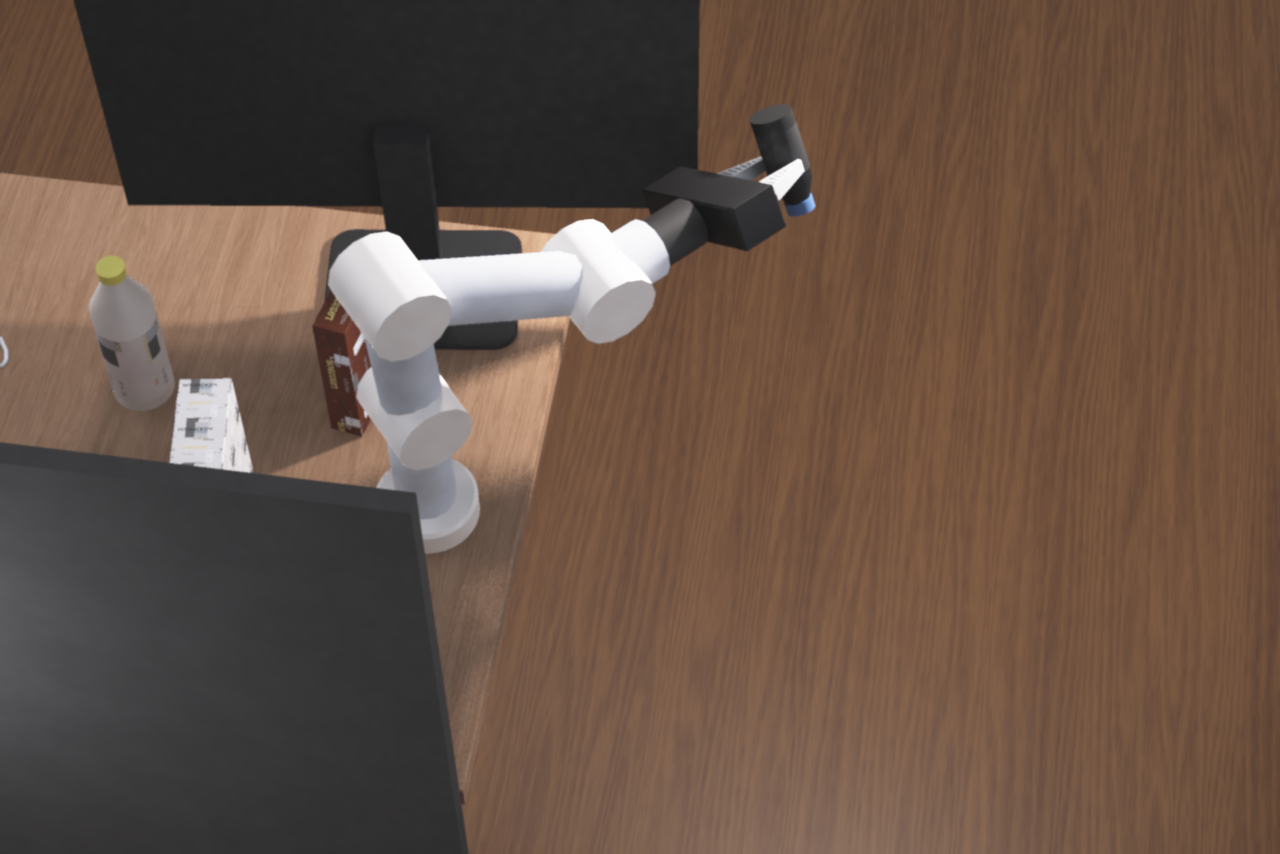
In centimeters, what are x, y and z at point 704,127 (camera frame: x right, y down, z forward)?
(10.8, -50.2, 421.5)

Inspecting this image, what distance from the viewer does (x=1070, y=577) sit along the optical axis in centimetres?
368.5

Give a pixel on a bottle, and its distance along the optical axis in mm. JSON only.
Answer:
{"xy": [783, 153], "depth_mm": 2559}

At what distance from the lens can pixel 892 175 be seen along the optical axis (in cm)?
414.8

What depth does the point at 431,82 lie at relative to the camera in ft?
8.449

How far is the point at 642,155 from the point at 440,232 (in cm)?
33.7

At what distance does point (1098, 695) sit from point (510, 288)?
1.493 metres

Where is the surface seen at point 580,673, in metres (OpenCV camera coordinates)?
(-0.085, 0.353, 3.598)

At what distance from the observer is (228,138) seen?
8.692 feet

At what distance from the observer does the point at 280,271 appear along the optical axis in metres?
2.877

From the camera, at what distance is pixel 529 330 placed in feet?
9.261

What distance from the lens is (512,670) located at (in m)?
3.602

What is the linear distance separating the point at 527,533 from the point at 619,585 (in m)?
0.165

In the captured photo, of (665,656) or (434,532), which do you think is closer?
(434,532)

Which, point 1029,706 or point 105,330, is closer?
point 105,330

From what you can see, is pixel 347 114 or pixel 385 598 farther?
pixel 347 114

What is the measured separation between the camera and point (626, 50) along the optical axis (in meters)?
2.533

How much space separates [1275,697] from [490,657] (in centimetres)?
145.3
